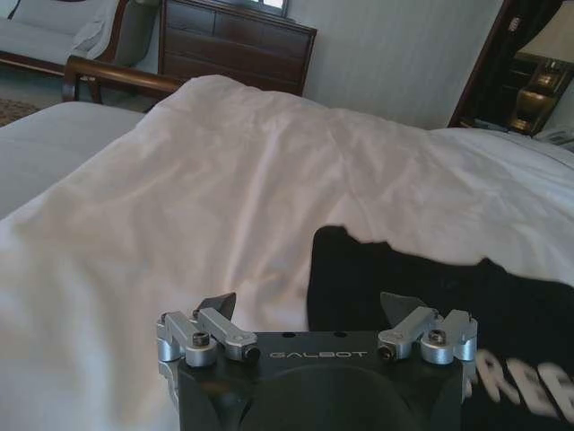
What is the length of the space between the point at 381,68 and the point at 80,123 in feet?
9.21

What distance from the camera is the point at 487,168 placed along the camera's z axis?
1.07 metres

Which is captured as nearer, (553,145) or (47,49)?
(553,145)

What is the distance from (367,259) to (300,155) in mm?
395

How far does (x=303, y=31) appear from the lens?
104.05 inches

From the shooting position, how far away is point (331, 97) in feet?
11.00

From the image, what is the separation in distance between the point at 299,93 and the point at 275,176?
2374 mm

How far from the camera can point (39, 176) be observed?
2.685 feet

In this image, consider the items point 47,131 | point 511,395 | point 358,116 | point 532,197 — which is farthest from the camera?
point 358,116

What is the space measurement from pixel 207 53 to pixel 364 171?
2337mm

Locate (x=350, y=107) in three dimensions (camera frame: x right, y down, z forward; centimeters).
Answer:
(59.6, -108.0, 339.3)

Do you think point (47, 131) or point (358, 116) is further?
point (358, 116)

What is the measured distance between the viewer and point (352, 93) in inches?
131.47

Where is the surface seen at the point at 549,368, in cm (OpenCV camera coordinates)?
(29.0, 16.5, 39.0)

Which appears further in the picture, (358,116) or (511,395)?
(358,116)

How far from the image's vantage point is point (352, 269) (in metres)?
0.43

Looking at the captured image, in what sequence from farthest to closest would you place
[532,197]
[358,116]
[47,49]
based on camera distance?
[47,49] > [358,116] > [532,197]

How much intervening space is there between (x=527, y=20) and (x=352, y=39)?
1.42 metres

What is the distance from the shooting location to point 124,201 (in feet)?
1.53

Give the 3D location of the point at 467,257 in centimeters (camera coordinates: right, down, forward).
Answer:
(29.0, 6.0, 56.9)

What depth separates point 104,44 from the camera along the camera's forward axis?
2422 mm

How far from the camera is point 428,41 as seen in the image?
123.55 inches

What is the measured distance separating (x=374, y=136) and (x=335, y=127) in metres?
0.13
